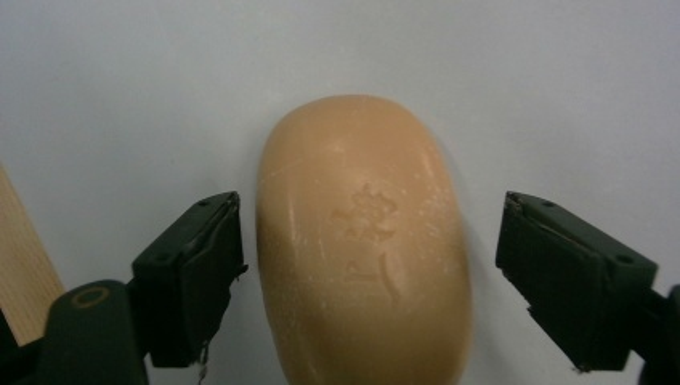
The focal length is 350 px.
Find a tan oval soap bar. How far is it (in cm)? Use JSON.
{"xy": [361, 251], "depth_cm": 7.7}
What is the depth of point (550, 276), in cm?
7.5
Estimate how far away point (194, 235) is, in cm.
7.1
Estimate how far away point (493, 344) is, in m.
0.11
